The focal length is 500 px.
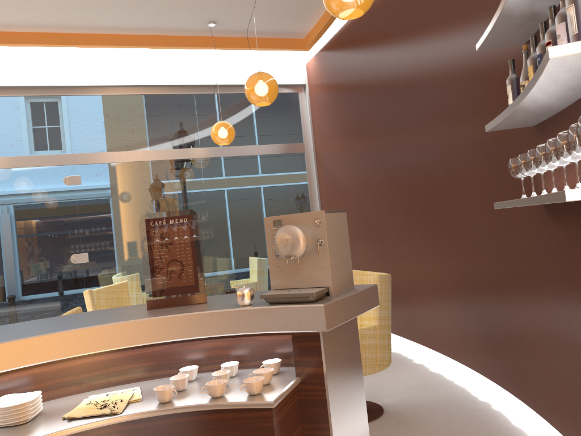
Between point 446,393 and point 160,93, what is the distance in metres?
5.17

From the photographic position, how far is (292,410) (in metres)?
1.84

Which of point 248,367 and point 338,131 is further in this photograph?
point 338,131

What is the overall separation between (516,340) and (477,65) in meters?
1.87

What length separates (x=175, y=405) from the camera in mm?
1725

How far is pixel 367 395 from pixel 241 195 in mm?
3800

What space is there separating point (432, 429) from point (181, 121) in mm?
5147

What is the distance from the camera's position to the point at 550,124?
2486mm

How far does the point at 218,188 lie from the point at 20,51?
2.93 meters

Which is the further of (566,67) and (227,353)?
(227,353)

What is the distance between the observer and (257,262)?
23.4 ft

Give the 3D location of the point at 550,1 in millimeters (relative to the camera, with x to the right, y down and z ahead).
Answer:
(1124, -935, 2173)

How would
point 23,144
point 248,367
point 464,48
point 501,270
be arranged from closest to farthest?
point 248,367, point 501,270, point 464,48, point 23,144

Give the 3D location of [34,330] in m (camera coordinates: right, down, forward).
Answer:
(-0.97, 0.43, 1.92)

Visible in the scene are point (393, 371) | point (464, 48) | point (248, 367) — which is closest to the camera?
point (248, 367)

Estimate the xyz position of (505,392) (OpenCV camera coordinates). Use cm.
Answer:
(161, 130, 376)

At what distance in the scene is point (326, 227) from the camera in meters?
1.95

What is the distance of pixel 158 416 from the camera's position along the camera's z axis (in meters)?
1.71

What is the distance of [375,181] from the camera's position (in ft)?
18.7

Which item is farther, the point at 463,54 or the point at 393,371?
the point at 393,371

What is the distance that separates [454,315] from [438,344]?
1.66 ft

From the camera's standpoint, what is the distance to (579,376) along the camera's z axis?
2.47 m

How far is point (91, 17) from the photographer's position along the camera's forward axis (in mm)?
5680
